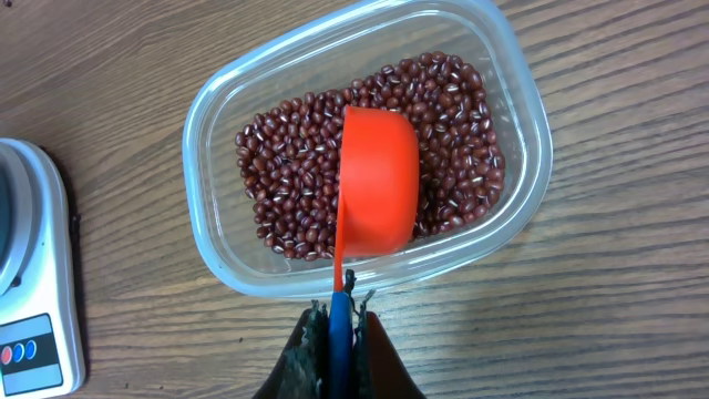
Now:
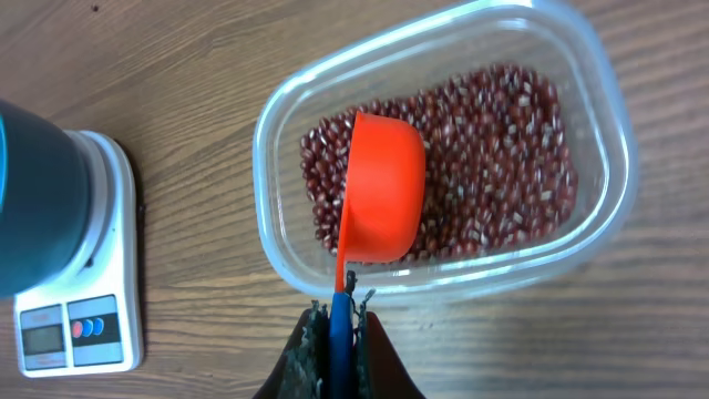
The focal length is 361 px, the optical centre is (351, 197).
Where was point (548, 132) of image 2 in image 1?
[476, 119]
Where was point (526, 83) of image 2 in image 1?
[454, 73]
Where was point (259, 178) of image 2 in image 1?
[192, 180]
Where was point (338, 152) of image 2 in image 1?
[276, 148]
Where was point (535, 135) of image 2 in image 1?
[465, 123]
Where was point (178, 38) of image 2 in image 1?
[106, 35]
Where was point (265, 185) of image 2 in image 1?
[198, 187]
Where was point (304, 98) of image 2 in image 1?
[236, 93]
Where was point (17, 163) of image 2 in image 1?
out of view
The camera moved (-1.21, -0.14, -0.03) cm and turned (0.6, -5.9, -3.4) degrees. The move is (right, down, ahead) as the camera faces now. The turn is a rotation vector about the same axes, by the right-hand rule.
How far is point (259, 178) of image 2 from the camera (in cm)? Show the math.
Match in image 1: (192, 180)
Lens distortion: small
With the camera's turn undone = (192, 180) rotated by (-0.6, 5.9, 3.4) degrees = (236, 176)
Disparity in x = 236 − 259 = -23 px
Pixels from centre = 236 − 351 = -115 px
Depth = (focal length × move right − pixels from centre × move ahead) / disparity = (361 × (-1.21) − (-115) × (-0.03)) / (-23) = (-436.81 − 3.45) / (-23) = -440.26 / (-23) = 19.1 cm
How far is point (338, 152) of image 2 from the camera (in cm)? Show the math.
Match in image 1: (276, 148)
Lens distortion: small
With the camera's turn undone = (276, 148) rotated by (-0.6, 5.9, 3.4) degrees = (317, 149)
Disparity in x = 317 − 338 = -21 px
Pixels from centre = 317 − 351 = -34 px
Depth = (focal length × move right − pixels from centre × move ahead) / disparity = (361 × (-1.21) − (-34) × (-0.03)) / (-21) = (-436.81 − 1.02) / (-21) = -437.83 / (-21) = 20.8 cm
